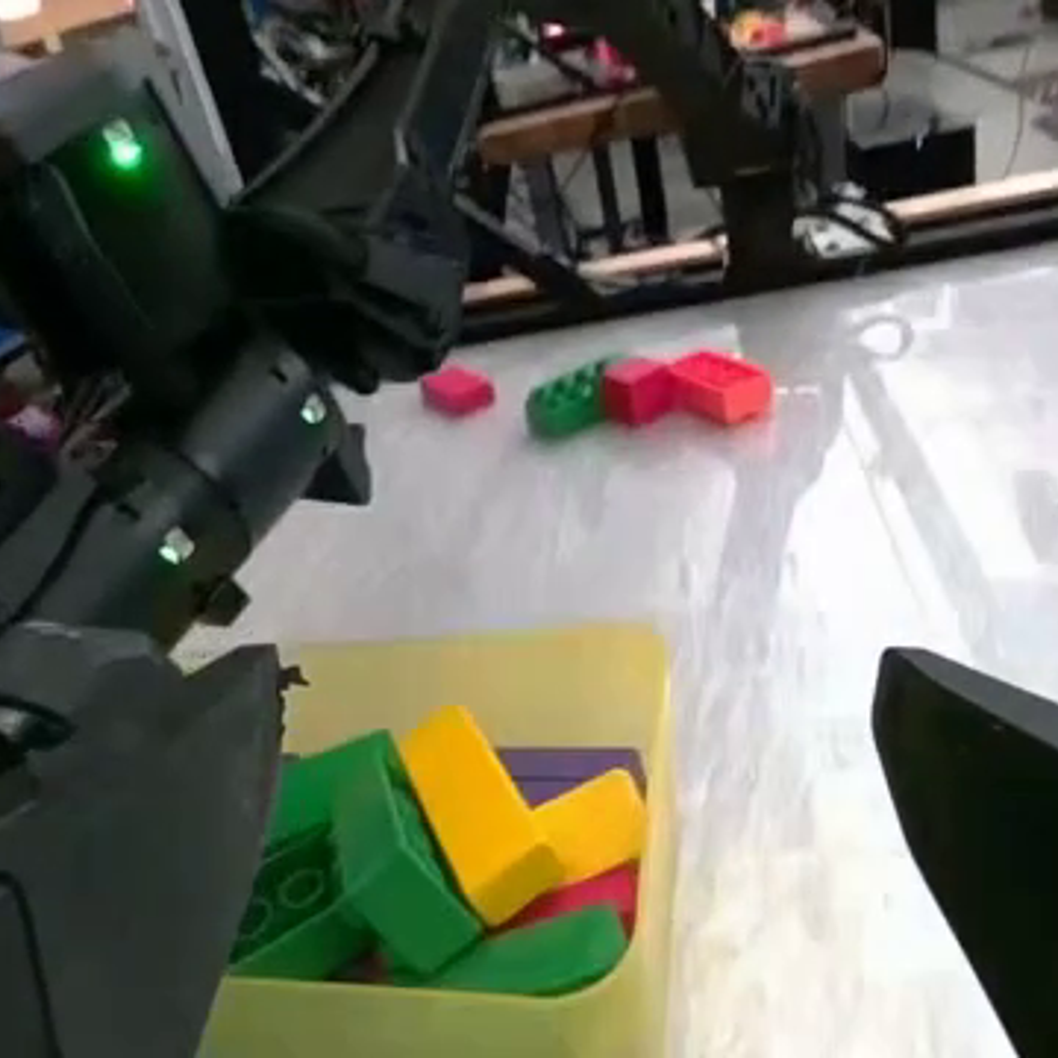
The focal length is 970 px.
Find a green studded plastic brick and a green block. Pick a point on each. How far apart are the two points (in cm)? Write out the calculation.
Green studded plastic brick: at (562, 401), depth ≈ 59.7 cm
Green block: at (392, 877), depth ≈ 23.8 cm
Offset in the image plane ≈ 18.1 cm
Depth offset = 59.7 − 23.8 = 35.9 cm
Distance = √(offset in the image plane² + depth offset²) = √(18.1² + 35.9²) = 40.2 cm
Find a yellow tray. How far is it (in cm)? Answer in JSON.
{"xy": [562, 689], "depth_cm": 30.6}
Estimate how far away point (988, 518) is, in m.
0.415
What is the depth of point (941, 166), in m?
2.312
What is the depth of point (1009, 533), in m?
0.403
